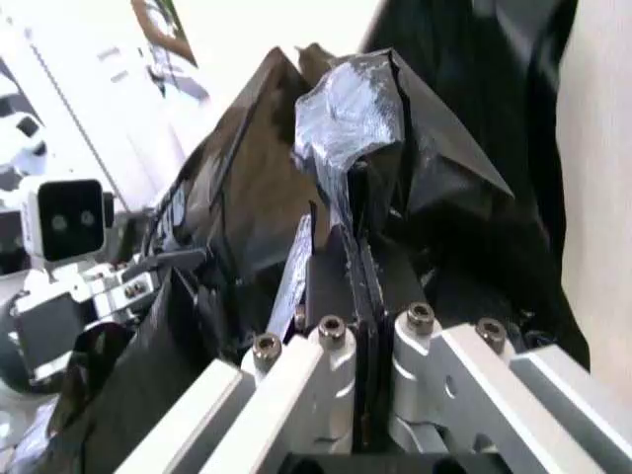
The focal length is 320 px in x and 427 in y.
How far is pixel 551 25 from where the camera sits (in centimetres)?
26.3

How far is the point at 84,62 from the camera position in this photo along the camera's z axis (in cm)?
101.3

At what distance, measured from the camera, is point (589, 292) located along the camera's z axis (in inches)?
16.54

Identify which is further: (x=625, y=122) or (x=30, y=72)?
(x=30, y=72)

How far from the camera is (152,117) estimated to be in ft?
3.829

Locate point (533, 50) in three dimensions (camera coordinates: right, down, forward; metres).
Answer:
(0.195, -0.124, 0.278)

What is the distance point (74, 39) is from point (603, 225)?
133.2 cm

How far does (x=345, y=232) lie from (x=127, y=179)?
1.219m

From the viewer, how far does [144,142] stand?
1156 mm

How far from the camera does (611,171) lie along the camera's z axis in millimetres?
346

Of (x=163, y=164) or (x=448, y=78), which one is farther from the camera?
(x=163, y=164)

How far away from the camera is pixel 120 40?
42.35 inches

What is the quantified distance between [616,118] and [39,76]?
1.328m

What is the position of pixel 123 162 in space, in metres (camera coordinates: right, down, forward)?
(-0.663, -0.201, 1.118)

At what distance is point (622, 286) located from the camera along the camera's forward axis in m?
0.393

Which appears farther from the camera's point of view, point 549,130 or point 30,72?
point 30,72

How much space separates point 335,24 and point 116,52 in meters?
0.949
